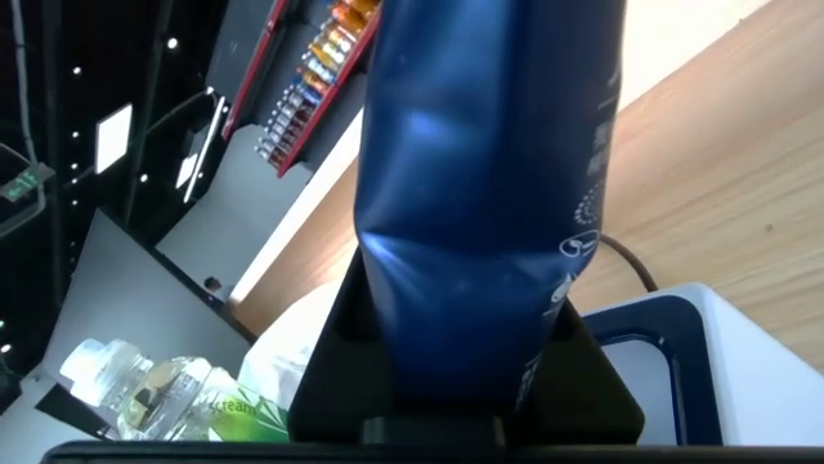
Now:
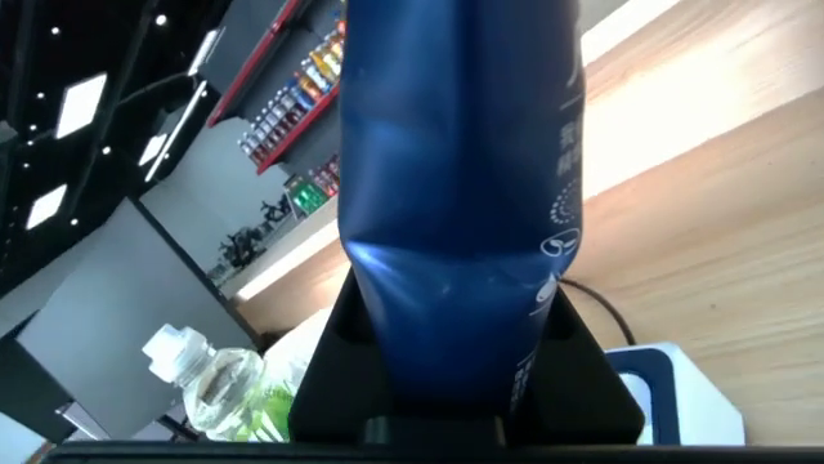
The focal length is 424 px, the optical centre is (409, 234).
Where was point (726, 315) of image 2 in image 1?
[790, 236]
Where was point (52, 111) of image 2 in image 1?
[89, 148]
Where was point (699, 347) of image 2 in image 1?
[753, 287]
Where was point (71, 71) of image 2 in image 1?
[99, 107]
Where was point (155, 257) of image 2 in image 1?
[140, 268]
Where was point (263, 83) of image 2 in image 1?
[270, 85]
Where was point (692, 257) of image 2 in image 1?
[731, 168]
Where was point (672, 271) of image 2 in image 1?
[706, 191]
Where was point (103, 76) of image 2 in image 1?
[129, 107]
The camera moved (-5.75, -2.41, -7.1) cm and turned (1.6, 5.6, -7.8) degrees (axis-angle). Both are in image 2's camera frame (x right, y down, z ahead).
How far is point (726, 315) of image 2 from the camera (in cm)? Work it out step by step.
Same point in image 1: (790, 236)
Lens distortion: small
Corrected for the turn = (790, 236) rotated by (-1.6, -5.6, 7.8) degrees = (718, 292)
Shift in y = 292 - 315 = -23 px
Pixels from centre = 292 - 234 = 58 px
Depth = (focal length * move down - pixels from centre * move ahead) / shift = (424 * (-2.41) - 58 * (-7.1)) / (-23) = (-1021.84 - (-411.8)) / (-23) = -610.04 / (-23) = 26.5 cm
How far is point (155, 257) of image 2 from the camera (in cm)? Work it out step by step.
Same point in image 1: (140, 268)
Lens distortion: small
Corrected for the turn = (140, 268) rotated by (-1.6, -5.6, 7.8) degrees = (74, 240)
Shift in x = 74 - 155 = -81 px
Pixels from centre = 74 - 409 = -335 px
Depth = (focal length * move right - pixels from centre * move ahead) / shift = (424 * (-5.75) - (-335) * (-7.1)) / (-81) = (-2438 - 2378.5) / (-81) = -4816.5 / (-81) = 59.5 cm
